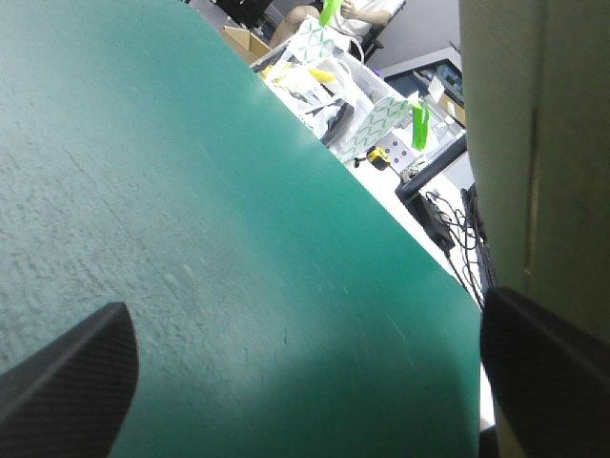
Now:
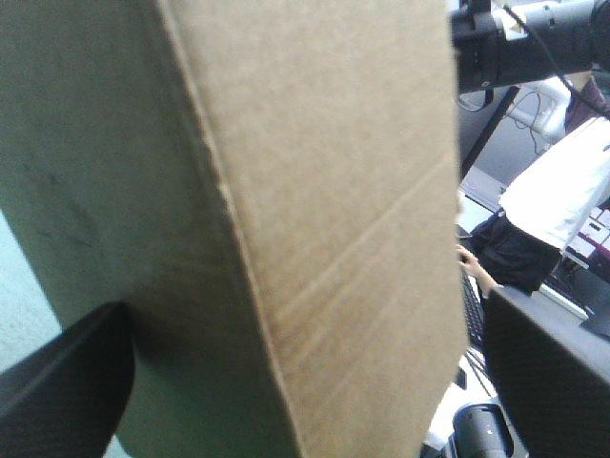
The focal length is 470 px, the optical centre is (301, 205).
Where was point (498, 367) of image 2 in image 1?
on the gripper
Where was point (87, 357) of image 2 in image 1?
on the gripper
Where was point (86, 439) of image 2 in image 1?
on the gripper
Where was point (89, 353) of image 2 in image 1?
on the gripper
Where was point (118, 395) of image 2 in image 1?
on the gripper
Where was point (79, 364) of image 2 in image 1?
on the gripper
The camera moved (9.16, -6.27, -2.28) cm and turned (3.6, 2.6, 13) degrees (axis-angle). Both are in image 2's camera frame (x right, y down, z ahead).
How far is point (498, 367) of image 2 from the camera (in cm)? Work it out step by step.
Same point in image 1: it moves with the camera, so can't triangulate
Estimated depth ≈ 11.2 cm
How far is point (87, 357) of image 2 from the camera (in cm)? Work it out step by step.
Same point in image 1: it moves with the camera, so can't triangulate
Estimated depth ≈ 9.7 cm
